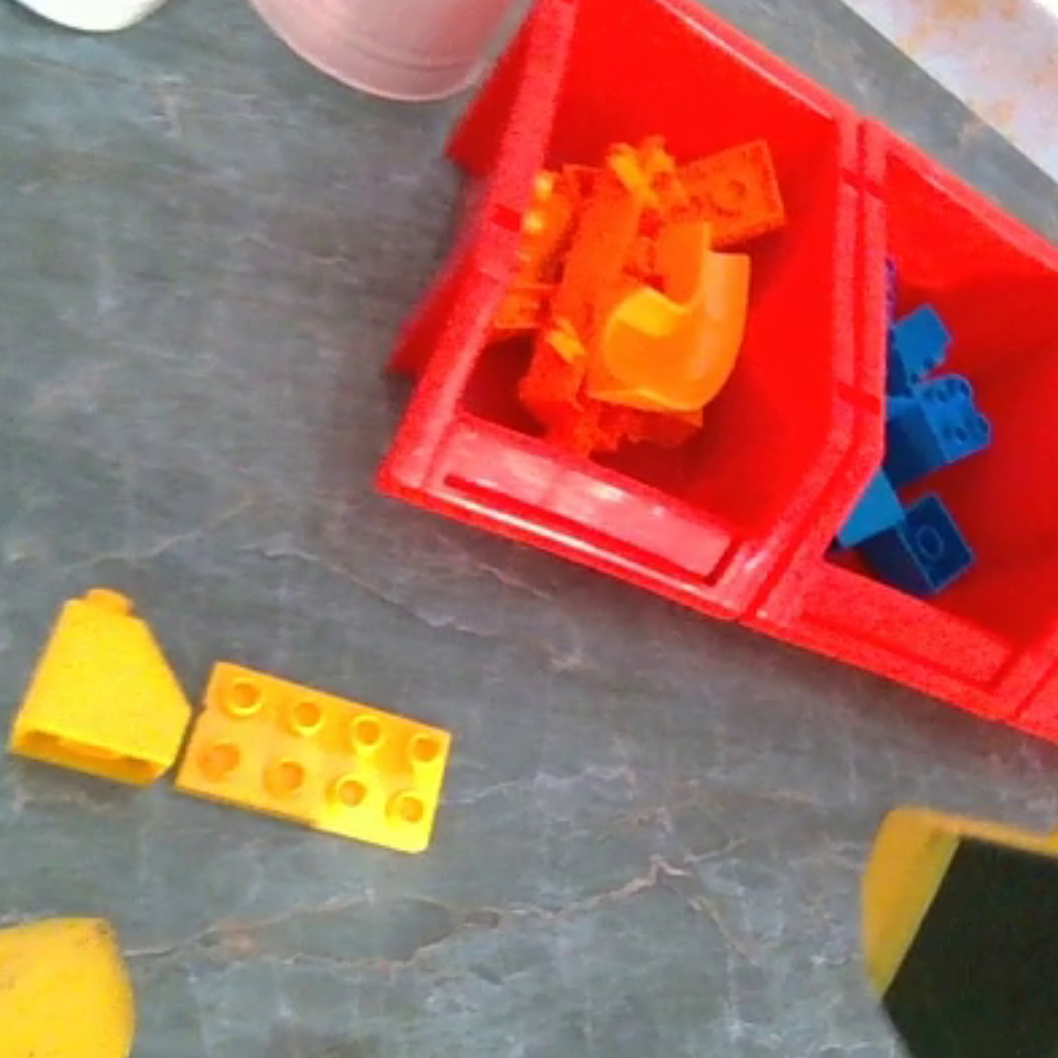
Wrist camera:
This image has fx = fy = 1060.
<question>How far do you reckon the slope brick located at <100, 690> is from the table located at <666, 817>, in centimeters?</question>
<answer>16.8 cm.</answer>
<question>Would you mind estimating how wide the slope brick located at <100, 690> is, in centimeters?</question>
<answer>3.2 cm.</answer>
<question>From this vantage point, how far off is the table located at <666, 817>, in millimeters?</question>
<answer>325 mm.</answer>
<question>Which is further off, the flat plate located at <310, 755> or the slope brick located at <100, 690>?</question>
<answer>The flat plate.</answer>
